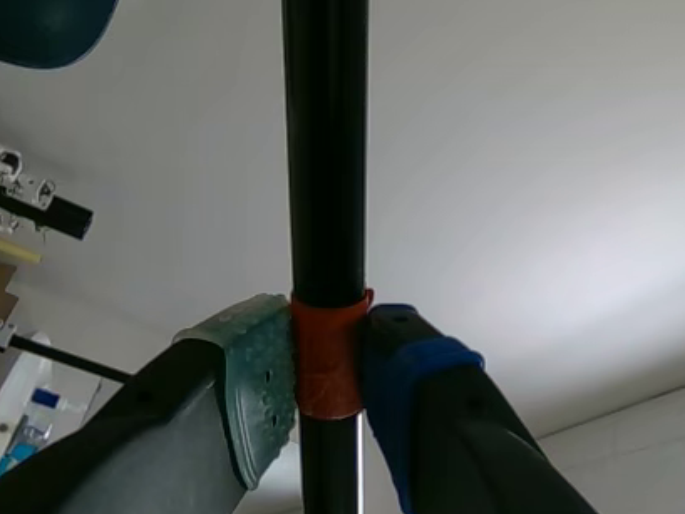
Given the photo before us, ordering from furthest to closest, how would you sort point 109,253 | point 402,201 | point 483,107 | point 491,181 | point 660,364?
1. point 109,253
2. point 660,364
3. point 402,201
4. point 491,181
5. point 483,107

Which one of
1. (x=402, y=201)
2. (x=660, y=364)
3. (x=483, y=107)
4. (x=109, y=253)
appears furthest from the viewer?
(x=109, y=253)

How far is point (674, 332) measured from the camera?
5.615ft

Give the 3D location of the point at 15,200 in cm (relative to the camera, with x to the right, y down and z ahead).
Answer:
(-81.6, -14.0, 171.0)

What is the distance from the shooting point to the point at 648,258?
150.1cm

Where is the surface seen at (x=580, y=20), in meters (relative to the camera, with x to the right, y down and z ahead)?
(0.389, -0.386, 1.071)

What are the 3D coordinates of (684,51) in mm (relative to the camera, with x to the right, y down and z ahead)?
(563, -340, 1060)

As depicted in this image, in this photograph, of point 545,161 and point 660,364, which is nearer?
point 545,161

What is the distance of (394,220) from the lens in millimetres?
1655

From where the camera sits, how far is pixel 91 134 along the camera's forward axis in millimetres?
1667

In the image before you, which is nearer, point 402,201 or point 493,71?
point 493,71

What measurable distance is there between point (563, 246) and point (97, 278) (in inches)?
62.36

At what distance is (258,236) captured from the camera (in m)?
1.88

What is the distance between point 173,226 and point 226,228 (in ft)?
0.56

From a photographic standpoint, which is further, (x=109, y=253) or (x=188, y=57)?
(x=109, y=253)

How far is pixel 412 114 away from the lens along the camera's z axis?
1349 millimetres

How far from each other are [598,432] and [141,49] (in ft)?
6.08

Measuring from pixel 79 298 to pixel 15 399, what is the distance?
45.0cm

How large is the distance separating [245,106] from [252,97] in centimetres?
3.2

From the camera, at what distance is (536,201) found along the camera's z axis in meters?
1.46

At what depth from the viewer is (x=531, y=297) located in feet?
5.81

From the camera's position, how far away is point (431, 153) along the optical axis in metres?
1.42

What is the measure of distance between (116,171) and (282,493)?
1453mm
